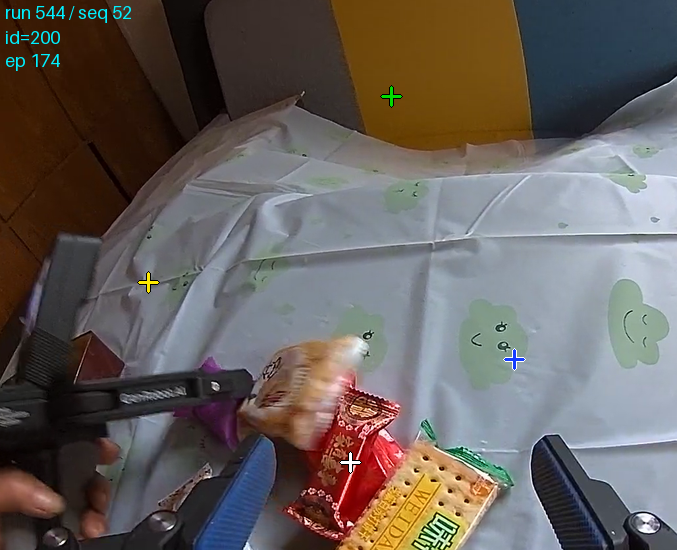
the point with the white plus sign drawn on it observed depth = 18.7cm.
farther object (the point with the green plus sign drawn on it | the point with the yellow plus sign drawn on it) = The point with the green plus sign drawn on it.
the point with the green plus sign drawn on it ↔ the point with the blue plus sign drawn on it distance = 75.8cm.
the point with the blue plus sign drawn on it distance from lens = 22.6cm.
